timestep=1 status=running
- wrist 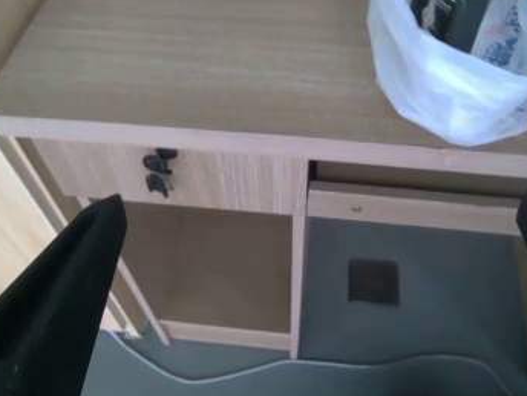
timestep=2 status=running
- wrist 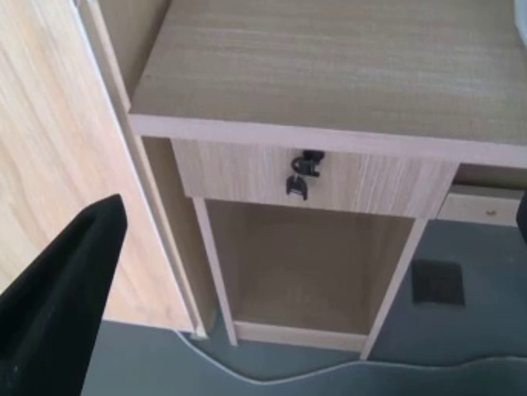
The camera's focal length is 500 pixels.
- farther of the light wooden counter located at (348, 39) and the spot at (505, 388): The spot at (505, 388)
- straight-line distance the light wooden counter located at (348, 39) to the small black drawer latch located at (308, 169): 5.9 inches
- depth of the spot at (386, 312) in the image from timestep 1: 44.3 inches
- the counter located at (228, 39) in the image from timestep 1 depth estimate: 21.9 inches
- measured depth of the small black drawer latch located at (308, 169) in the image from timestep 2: 19.9 inches
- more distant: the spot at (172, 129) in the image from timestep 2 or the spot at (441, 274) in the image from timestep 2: The spot at (441, 274) in the image from timestep 2
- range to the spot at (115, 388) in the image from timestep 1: 41.1 inches
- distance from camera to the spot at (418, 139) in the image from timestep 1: 18.3 inches
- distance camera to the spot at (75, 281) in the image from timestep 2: 4.0 inches
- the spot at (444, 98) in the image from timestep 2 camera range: 19.3 inches
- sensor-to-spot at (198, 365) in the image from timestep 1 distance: 42.0 inches
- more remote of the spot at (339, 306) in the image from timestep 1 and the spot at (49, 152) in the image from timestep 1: The spot at (339, 306) in the image from timestep 1
